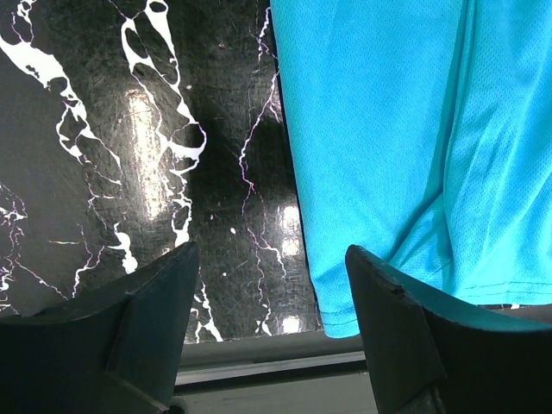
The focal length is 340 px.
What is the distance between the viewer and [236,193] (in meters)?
0.195

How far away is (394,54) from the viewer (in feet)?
0.570

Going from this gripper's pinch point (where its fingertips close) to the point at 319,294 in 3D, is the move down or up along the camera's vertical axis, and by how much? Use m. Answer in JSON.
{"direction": "down", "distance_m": 0.034}

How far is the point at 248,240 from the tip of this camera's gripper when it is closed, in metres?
0.059

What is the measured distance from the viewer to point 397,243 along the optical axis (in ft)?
0.698

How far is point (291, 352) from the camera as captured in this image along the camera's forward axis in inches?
9.87

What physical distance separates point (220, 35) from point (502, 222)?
0.184 meters

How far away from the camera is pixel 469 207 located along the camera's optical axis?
0.600 ft

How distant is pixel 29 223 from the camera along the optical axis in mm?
184

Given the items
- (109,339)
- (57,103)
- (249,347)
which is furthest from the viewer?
(249,347)

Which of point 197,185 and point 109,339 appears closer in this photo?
point 109,339

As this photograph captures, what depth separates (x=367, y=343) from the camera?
4.70 inches

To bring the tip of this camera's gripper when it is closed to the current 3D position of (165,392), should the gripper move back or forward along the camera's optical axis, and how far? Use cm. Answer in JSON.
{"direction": "back", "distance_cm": 4.2}

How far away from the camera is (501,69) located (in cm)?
16.5

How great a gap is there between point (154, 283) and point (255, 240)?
0.111 m

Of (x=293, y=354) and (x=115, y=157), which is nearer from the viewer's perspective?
(x=115, y=157)

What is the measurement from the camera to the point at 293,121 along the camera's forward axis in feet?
0.589

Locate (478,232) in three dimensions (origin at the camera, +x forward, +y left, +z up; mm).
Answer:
(186, -112, -12)

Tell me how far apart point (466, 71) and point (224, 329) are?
208mm

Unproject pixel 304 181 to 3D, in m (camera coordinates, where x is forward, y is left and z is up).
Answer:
(0.192, -0.016, 0.016)

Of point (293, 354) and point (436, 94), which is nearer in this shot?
point (436, 94)

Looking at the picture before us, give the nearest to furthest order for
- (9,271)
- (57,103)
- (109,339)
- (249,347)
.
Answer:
(109,339), (57,103), (9,271), (249,347)

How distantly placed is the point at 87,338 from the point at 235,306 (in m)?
0.162

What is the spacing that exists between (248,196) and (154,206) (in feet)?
0.176

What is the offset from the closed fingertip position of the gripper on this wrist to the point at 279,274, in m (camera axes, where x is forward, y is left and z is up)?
(0.068, -0.003, -0.022)

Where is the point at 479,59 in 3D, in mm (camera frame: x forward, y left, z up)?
(166, -101, 75)

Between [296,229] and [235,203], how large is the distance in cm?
4.1
